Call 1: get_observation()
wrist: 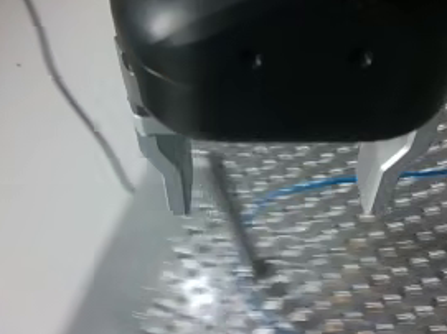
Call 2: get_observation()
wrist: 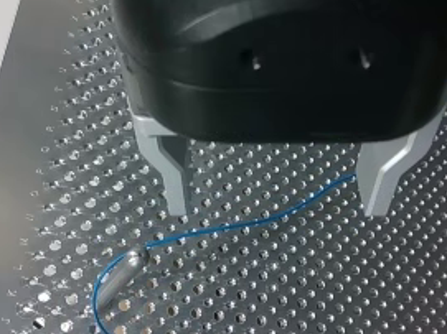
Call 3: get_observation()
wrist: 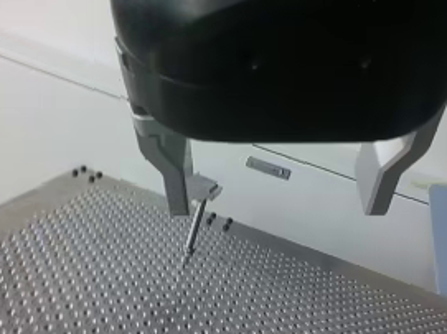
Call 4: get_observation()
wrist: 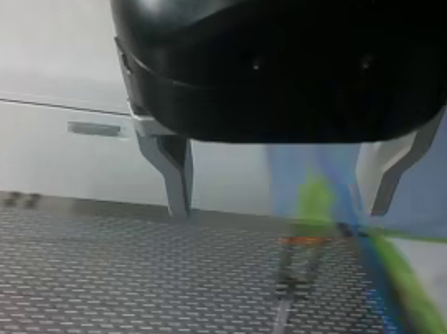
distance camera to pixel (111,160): 127 cm.
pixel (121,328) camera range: 52 cm.
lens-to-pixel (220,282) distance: 63 cm.
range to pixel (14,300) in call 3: 51 cm.
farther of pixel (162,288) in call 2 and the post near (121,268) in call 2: Pixel (162,288) in call 2.
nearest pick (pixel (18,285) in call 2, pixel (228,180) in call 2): Pixel (18,285) in call 2.
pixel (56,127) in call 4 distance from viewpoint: 123 cm.
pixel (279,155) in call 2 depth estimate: 51 cm.
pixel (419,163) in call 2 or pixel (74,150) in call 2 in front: Pixel (74,150) in call 2.
